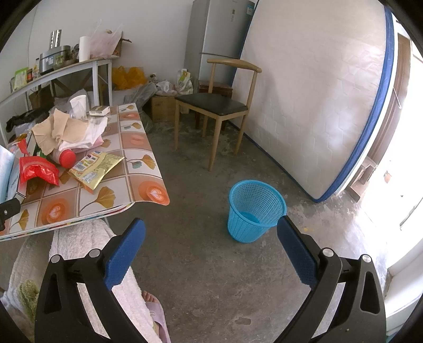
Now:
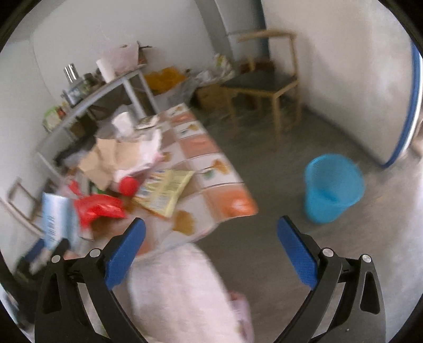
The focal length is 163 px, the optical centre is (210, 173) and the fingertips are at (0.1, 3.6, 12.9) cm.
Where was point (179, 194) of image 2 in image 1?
[106, 172]
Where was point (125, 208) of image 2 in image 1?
[60, 178]
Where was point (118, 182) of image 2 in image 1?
[60, 152]
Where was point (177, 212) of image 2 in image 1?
[102, 188]
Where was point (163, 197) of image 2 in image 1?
[94, 172]
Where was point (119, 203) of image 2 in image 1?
[56, 172]
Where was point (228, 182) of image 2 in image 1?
[151, 174]
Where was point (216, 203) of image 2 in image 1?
[137, 186]
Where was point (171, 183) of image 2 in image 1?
[103, 163]
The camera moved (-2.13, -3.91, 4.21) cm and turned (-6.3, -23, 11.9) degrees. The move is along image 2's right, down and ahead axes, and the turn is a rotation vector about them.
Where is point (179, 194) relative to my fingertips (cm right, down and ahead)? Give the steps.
Match in image 1: (106, 172)
Lens distortion: too large to triangulate
Depth by eye: about 28.0 cm
Right of the camera = (x - centre x) * depth / focal length = (179 - 210) * 28.0 / 163 = -5.3 cm
Down from the camera = (y - centre y) * depth / focal length = (194 - 173) * 28.0 / 163 = 3.6 cm
From the fingertips = (right, down, depth) - fingertips = (-5.3, 3.6, 28.0) - (0.1, 3.6, 12.9) = (-5.4, 0.0, 15.1) cm
Would the fingertips close on that exact spot? no
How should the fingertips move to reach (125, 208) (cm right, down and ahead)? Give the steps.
Match in image 1: (60, 178)
Lens distortion: too large to triangulate
Depth by eye: about 29.6 cm
Right of the camera: about -17.4 cm
Down from the camera: about 7.2 cm
From the fingertips = (right, down, depth) - fingertips = (-17.4, 7.2, 29.6) - (0.1, 3.6, 12.9) = (-17.5, 3.6, 16.7) cm
Would the fingertips close on that exact spot? no
